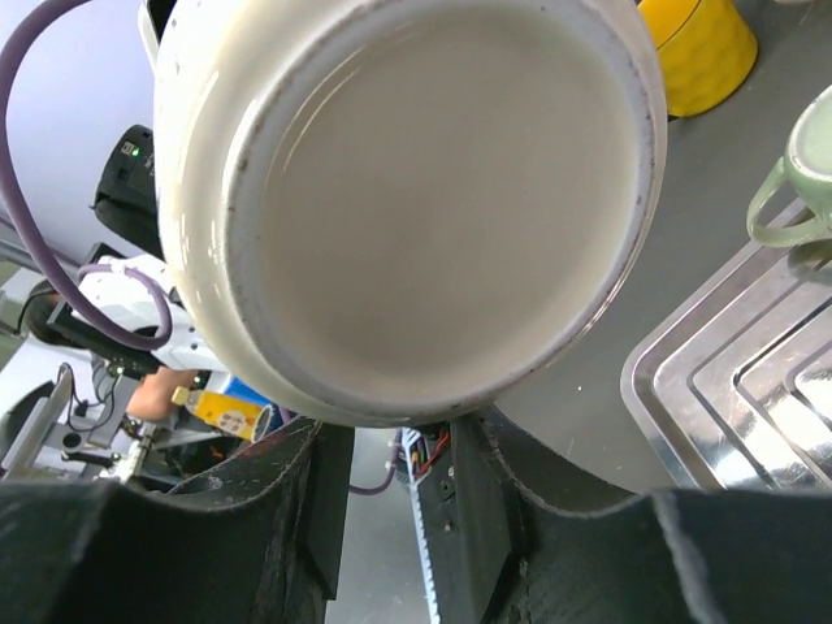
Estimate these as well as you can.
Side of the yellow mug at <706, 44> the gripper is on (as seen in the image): left
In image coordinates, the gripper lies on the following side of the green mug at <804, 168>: left.
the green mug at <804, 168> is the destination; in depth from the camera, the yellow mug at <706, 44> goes closer
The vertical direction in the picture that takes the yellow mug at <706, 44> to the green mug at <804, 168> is down.
